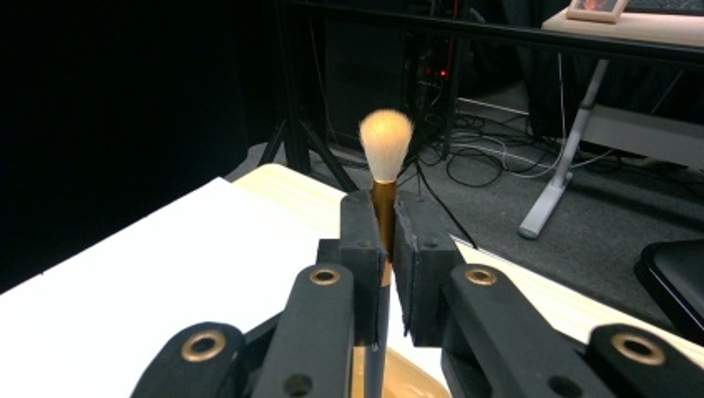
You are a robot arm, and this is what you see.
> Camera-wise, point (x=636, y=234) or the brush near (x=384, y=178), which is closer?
the brush near (x=384, y=178)
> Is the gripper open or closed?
Closed around an object
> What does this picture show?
A black robot gripper holds a brush with pale bristles over a table with a white sheet on it, with a grey floor, cables and a desk leg in the background.
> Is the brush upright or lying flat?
The brush is upright, with its bristles pointing up.
